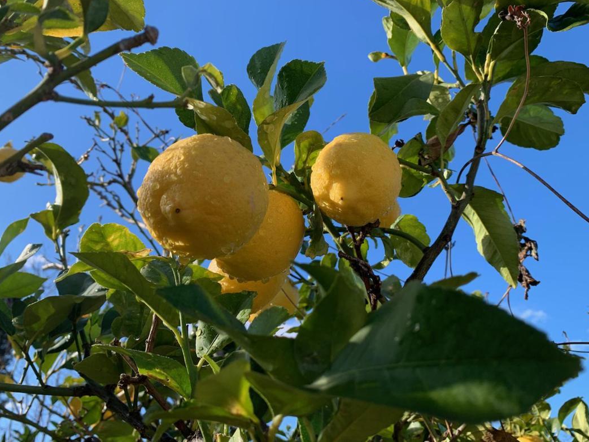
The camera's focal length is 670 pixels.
<question>How far away from the viewer does the ripe yellow lemon located at [204, 196] sit? Answer in cm. Digits only.</question>
<answer>37</answer>
<question>i need the depth for pixel [527, 343]
Answer in cm. Digits only.</question>
<answer>23</answer>
<question>How far does the green leaf located at [448, 363] lie from the point of view of this shot? Answer in cm. Digits only.</question>
<answer>23</answer>
